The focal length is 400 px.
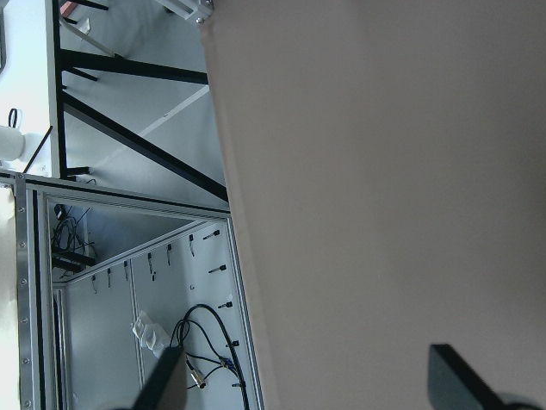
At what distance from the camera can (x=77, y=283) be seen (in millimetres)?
1818

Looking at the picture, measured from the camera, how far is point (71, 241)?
1.944 meters

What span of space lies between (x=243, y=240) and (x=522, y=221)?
0.908 feet

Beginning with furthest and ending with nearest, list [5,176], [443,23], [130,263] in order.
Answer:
[130,263] → [5,176] → [443,23]

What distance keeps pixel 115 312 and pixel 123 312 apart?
5.2 cm

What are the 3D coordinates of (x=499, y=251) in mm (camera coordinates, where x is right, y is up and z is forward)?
(181, -37, 318)

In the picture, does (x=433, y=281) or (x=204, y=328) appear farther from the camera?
(x=204, y=328)

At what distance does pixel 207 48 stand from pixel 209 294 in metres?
0.969

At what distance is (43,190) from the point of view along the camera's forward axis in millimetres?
864

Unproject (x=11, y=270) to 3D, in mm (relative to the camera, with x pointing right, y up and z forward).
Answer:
(-511, -127, 781)

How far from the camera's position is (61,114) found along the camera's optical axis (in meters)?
0.959

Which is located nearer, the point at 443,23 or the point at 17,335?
the point at 443,23

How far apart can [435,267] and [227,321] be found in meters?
1.035

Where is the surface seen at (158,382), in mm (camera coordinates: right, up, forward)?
(-33, -51, 114)

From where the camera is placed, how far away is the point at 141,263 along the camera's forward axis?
157.7cm

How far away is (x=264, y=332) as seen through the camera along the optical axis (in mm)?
432

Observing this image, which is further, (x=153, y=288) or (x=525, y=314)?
(x=153, y=288)

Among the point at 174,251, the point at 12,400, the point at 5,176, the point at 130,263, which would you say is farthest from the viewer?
the point at 130,263

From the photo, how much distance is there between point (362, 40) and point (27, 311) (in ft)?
2.449

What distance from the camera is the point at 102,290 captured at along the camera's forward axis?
5.570 ft

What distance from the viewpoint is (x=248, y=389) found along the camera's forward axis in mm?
1206

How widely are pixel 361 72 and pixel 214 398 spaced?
1183 millimetres

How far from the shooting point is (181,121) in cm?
165.2
